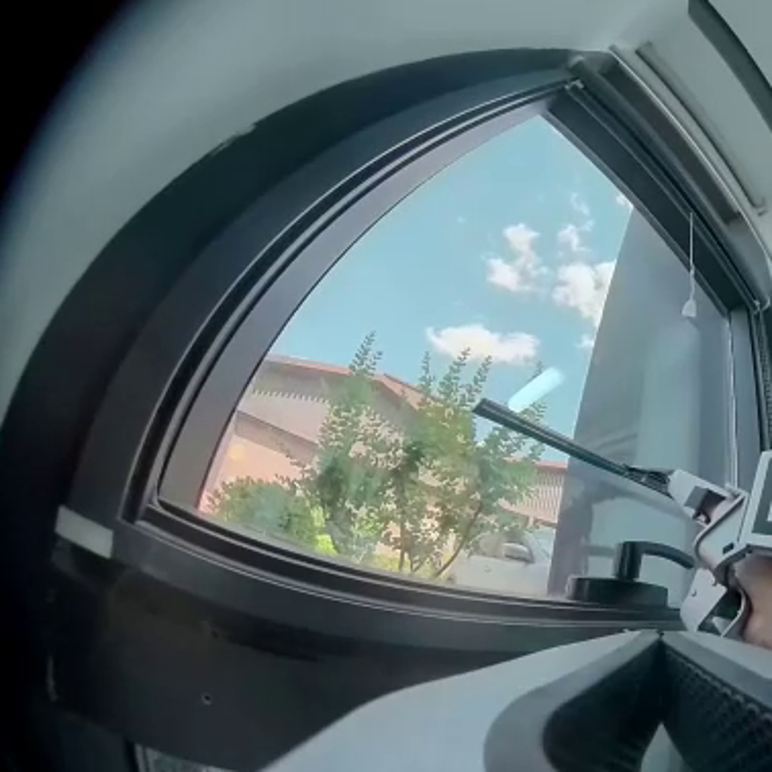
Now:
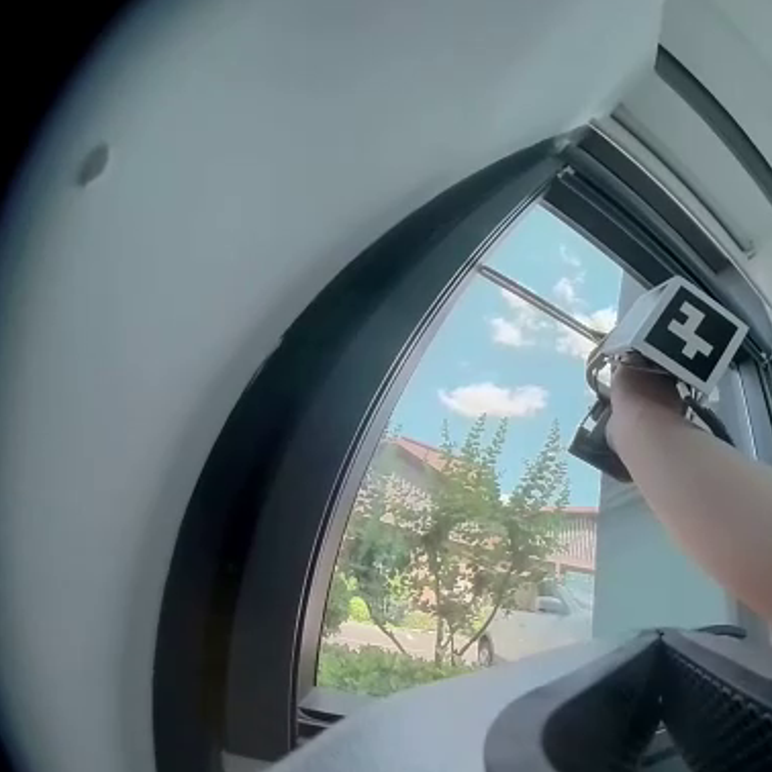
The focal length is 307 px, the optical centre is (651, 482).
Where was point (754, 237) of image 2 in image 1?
[767, 196]
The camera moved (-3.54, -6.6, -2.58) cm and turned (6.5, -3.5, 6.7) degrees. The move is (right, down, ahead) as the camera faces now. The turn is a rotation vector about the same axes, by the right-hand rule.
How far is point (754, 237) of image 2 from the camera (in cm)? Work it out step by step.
In image 1: (767, 196)
Lens distortion: too large to triangulate
Depth by eye ≈ 105.5 cm
